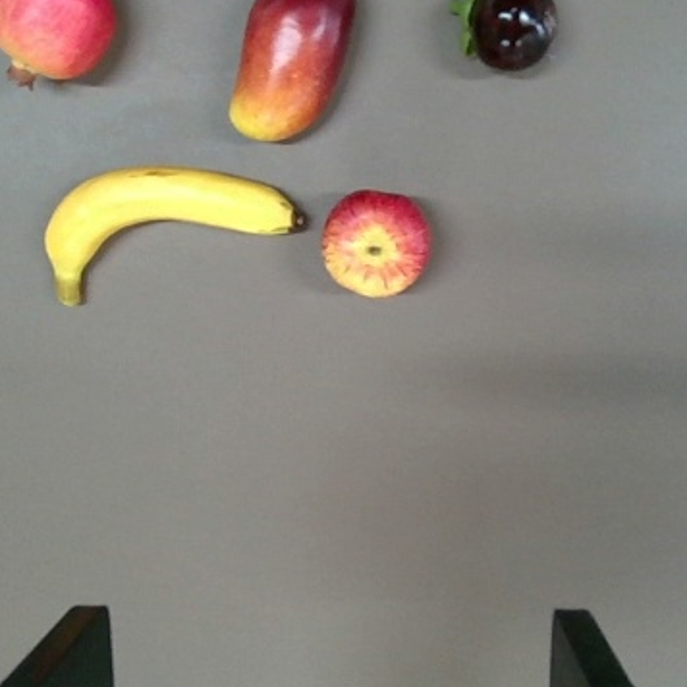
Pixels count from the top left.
To face the apple at (375,236) head-on, the arm should shift in its camera frame up.
With respect to the gripper tips, the lateral displacement of the apple at (375,236) is 0.3 in right.
From the hand camera's perspective, the dark fruit at (508,18) is offset from the gripper centerline by 10.0 in up.
For alignment with the dark fruit at (508,18), the direction of travel is right.
Seen from the wrist camera, the banana at (126,197) is offset from the fingertips by 6.5 in left.
